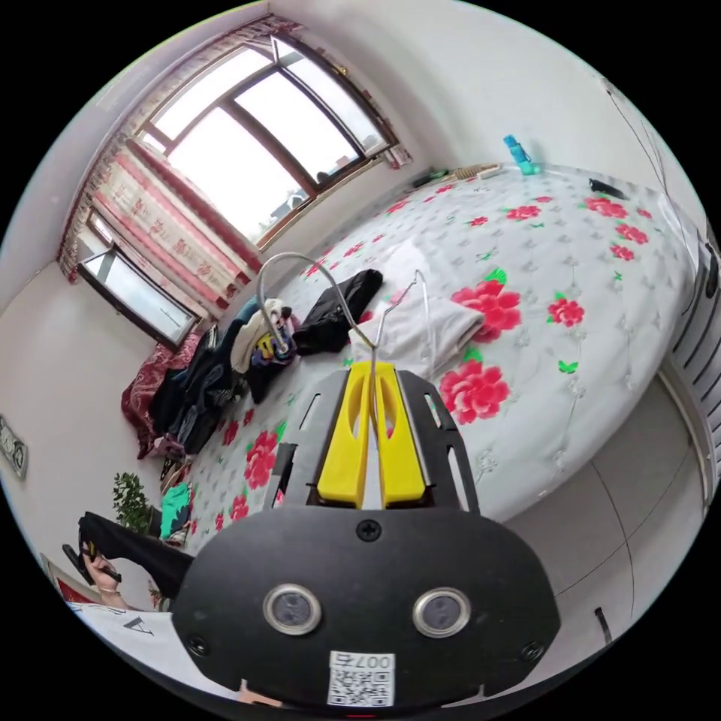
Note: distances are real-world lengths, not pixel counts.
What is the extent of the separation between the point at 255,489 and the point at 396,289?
786mm

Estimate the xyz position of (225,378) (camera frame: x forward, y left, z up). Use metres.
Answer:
(0.843, 0.625, -0.043)

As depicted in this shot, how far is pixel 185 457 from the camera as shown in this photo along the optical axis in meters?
1.04

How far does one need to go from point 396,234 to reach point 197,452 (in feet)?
5.39

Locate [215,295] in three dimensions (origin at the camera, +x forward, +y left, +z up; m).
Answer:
(1.570, 1.329, 0.666)

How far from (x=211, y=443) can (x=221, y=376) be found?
0.43m

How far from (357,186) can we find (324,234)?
483 millimetres

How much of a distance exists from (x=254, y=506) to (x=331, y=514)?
0.66m

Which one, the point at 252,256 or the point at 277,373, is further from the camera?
the point at 252,256

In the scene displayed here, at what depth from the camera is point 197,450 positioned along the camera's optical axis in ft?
3.18

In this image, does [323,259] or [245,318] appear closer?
[245,318]

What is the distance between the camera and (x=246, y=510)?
52.0cm

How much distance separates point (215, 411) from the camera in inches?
40.18

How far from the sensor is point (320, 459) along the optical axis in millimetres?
69

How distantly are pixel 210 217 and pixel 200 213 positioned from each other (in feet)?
0.36

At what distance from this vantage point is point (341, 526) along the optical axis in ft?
0.15

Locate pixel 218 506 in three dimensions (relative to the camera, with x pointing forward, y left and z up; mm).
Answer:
(615, 575, -543)

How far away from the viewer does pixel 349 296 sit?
688mm

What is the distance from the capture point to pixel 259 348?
73.2 centimetres

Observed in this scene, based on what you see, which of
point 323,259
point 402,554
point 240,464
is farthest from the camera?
point 323,259

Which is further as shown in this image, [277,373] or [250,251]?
[250,251]

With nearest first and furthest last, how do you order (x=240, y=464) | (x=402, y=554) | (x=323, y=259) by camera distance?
(x=402, y=554) < (x=240, y=464) < (x=323, y=259)

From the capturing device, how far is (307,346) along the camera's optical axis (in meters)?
0.75
